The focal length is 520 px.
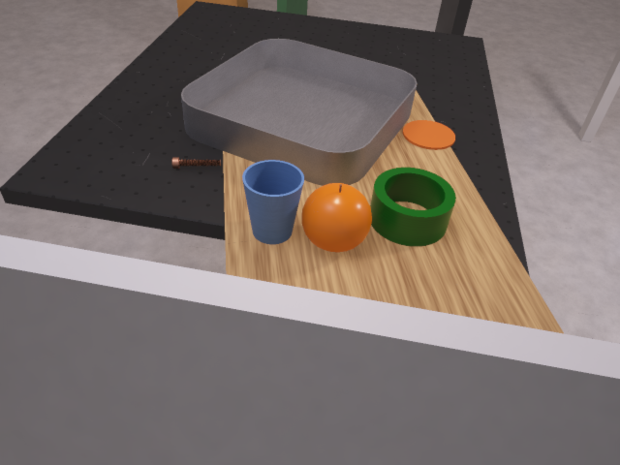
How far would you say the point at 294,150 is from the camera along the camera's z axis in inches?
27.91

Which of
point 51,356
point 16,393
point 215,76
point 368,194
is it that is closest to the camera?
point 51,356

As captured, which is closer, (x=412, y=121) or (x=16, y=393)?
(x=16, y=393)

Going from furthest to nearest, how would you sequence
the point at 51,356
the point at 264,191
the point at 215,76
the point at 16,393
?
1. the point at 215,76
2. the point at 264,191
3. the point at 16,393
4. the point at 51,356

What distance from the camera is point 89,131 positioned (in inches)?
31.23

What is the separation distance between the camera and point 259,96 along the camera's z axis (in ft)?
2.954

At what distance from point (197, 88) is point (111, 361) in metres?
0.615

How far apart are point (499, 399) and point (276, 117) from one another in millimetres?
674

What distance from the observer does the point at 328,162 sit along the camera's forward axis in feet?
2.287

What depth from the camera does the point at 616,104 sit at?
7.905ft

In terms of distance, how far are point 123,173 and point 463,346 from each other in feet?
1.972

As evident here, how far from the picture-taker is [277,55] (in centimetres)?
97.8

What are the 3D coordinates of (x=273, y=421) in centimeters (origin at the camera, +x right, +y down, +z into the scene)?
(-2.1, 11.1, 30.3)

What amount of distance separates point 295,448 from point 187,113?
1.878ft

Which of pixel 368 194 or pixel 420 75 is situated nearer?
pixel 368 194

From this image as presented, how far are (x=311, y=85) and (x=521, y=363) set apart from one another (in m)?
0.789

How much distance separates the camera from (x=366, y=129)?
84.1cm

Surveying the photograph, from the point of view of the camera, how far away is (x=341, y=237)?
58.2 centimetres

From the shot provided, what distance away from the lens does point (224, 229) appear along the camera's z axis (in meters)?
0.658

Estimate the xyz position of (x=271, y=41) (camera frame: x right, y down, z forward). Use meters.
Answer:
(-0.071, -0.353, 0.956)

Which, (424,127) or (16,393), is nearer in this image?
(16,393)

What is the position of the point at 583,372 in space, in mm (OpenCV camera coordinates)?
(119, 61, 226)

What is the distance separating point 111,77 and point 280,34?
1.429 meters
